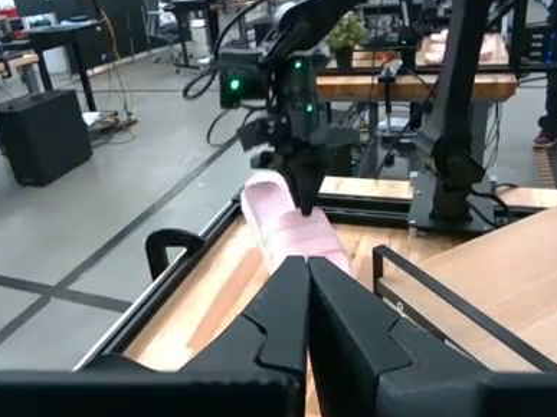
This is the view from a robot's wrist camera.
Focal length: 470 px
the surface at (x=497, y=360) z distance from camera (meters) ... 0.32
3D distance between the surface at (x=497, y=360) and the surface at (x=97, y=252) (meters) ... 2.48
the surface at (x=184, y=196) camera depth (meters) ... 3.08
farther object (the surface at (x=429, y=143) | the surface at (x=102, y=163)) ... surface at (x=102, y=163)
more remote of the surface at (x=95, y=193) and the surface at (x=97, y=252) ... surface at (x=95, y=193)
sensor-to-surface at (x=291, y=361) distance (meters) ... 0.06
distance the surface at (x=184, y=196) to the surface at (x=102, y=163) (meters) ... 1.06
